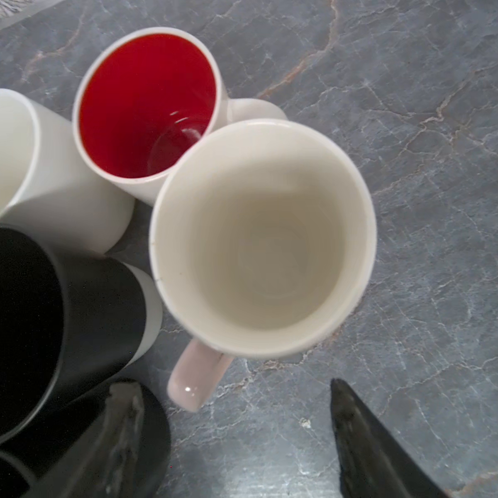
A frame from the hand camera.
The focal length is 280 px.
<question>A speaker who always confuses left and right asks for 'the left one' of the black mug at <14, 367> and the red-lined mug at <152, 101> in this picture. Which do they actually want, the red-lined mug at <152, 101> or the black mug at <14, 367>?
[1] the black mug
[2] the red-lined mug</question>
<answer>2</answer>
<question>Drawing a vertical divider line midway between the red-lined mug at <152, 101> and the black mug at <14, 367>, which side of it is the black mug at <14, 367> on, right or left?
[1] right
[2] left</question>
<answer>2</answer>
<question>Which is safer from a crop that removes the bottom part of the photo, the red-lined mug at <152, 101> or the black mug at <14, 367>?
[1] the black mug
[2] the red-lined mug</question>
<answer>2</answer>
